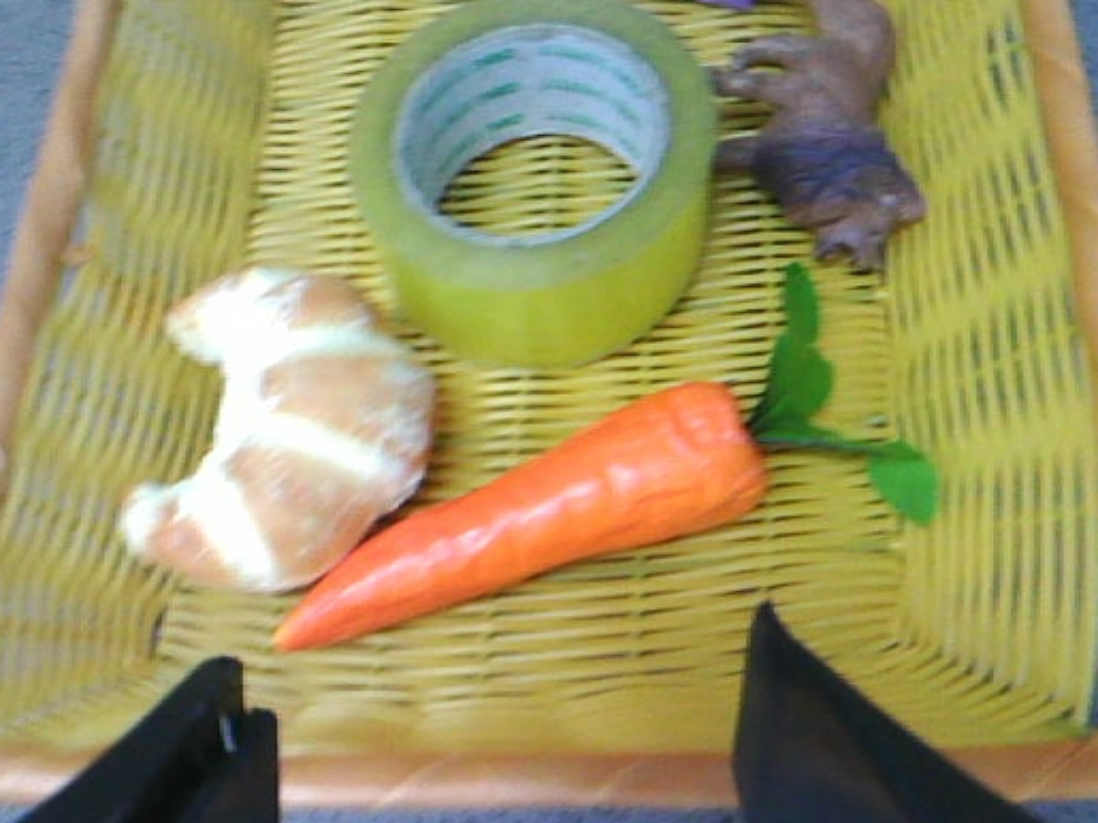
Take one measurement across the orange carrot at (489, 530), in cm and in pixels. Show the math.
Actual size ~ 12.7 cm
Edge pixels: (306, 597), (749, 436)
Size in the image = sqrt((749 - 306)**2 + (597 - 436)**2) = 471 px
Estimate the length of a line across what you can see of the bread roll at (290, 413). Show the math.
Actual size ~ 9.2 cm
Edge pixels: (251, 589), (322, 275)
Size in the image = sqrt((322 - 251)**2 + (589 - 275)**2) = 322 px
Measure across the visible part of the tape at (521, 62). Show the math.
Actual size ~ 10.5 cm
Edge pixels: (352, 178), (708, 178)
Size in the image = 708 - 352 = 356 px
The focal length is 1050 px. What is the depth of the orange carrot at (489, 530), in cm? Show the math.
Depth = focal length * actual size / size in the image = 1050 * 12.7 / 471 = 28.3 cm
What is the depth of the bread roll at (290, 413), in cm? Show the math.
Depth = focal length * actual size / size in the image = 1050 * 9.2 / 322 = 30.0 cm
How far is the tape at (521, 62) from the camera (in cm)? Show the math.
Depth = focal length * actual size / size in the image = 1050 * 10.5 / 356 = 31.0 cm
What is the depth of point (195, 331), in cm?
31.5
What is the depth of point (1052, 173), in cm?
28.6
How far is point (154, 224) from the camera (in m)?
0.341
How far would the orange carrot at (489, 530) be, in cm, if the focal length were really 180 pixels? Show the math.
Depth = focal length * actual size / size in the image = 180 * 12.7 / 471 = 4.9 cm
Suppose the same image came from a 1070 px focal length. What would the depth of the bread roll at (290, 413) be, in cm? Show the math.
Depth = focal length * actual size / size in the image = 1070 * 9.2 / 322 = 30.6 cm
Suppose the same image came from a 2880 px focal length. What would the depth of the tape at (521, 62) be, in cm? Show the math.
Depth = focal length * actual size / size in the image = 2880 * 10.5 / 356 = 84.9 cm
